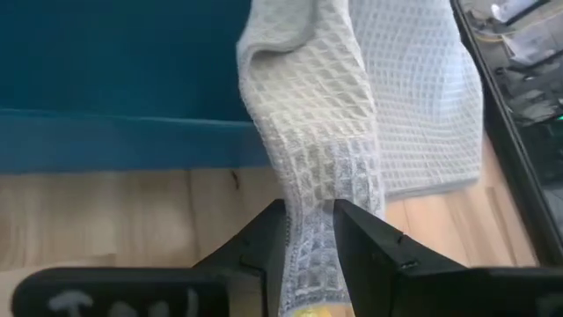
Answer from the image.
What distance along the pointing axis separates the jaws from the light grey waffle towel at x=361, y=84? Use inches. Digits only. 1.0
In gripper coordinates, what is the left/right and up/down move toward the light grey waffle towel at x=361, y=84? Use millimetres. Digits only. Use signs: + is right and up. [21, 44]
